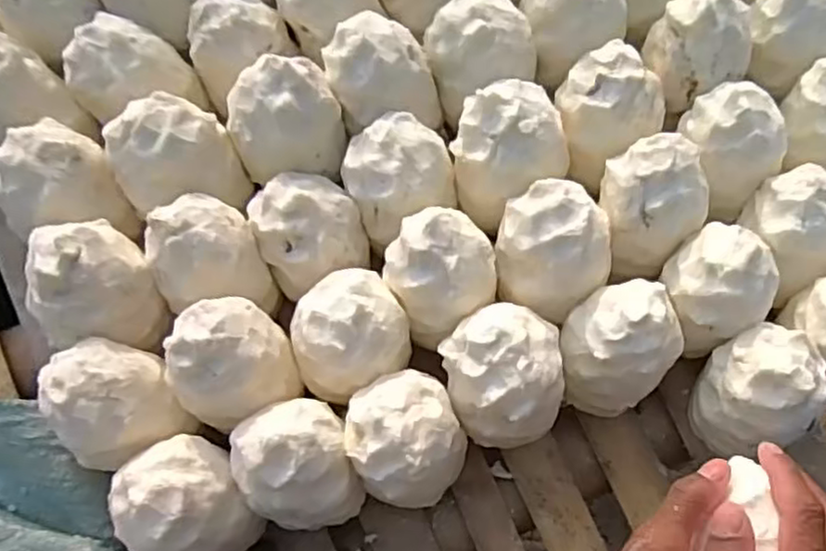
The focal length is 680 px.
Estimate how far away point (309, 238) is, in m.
0.465
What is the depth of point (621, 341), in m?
0.474
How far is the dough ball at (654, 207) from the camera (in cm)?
49.9
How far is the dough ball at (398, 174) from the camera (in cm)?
51.0
